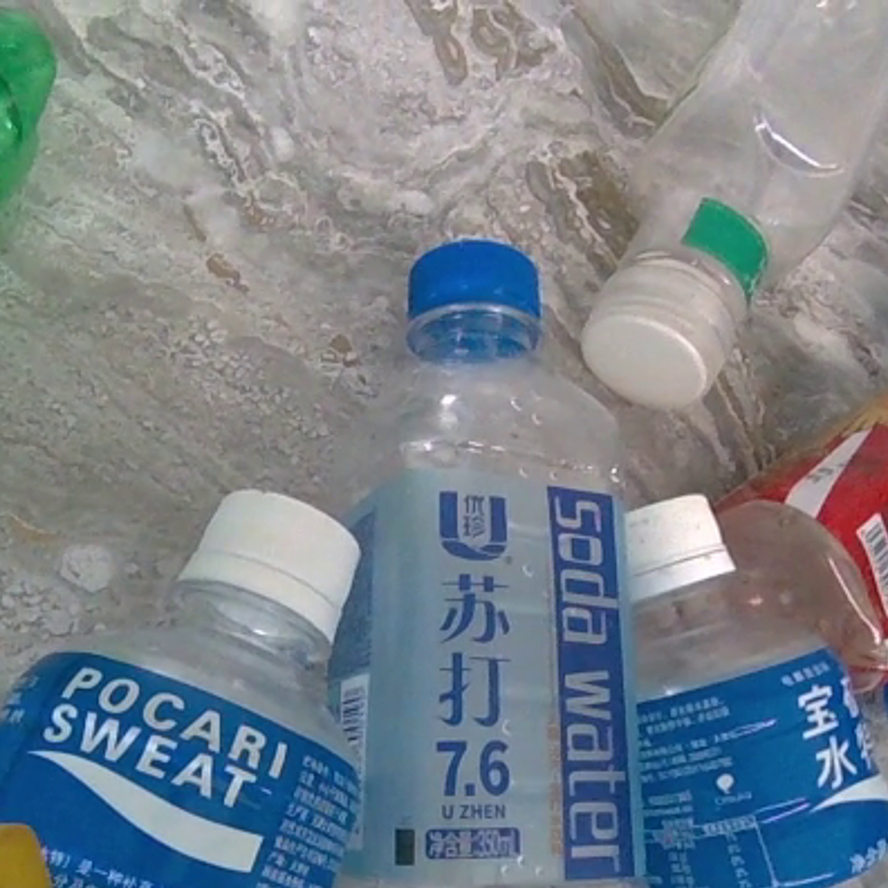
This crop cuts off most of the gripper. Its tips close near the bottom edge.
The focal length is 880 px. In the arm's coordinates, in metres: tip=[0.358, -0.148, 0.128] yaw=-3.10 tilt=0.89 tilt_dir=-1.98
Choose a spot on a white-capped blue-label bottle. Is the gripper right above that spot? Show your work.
White-capped blue-label bottle: at (176, 763)
Going straight down, the gripper lands at: (320, 861)
Gap right in the picture ≈ -0.024 m
Gap up in the picture ≈ 0.013 m
Picture right, in the arm's axes = (cos(yaw), sin(yaw)) = (cos(-3.10), sin(-3.10)) = (-0.999, -0.042)
Picture up, in the arm's axes = (-sin(yaw), cos(yaw)) = (0.042, -0.999)
Move = gap right × picture right + gap up × picture up = -0.024 × (-0.999, -0.042) + 0.013 × (0.042, -0.999) = (0.025, -0.012) m
Target = tip + move = (0.358, -0.148) + (0.025, -0.012) = (0.383, -0.160) m
Distance to move = √(0.025² + (-0.012)²) = 0.028 m
Lined up (within 0.02 m)? 0.028 ≥ 0.02, so no
